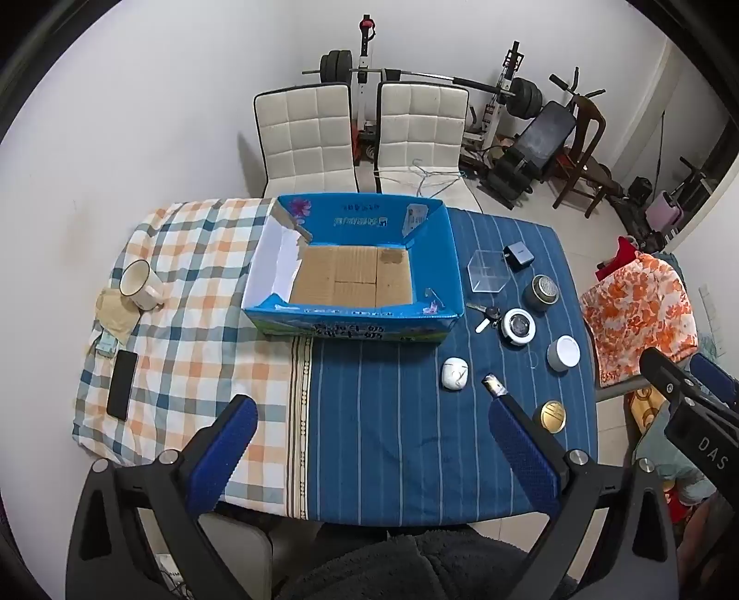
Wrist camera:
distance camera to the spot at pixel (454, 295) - 44.3 centimetres
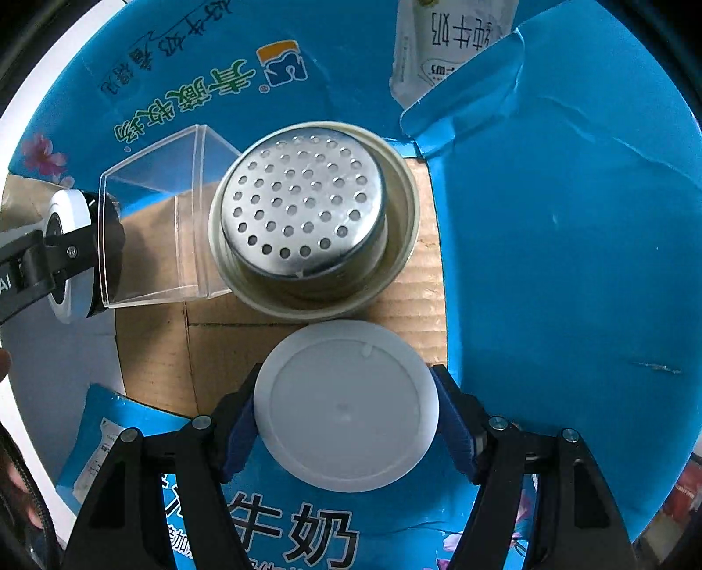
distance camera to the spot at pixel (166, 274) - 12.9 centimetres
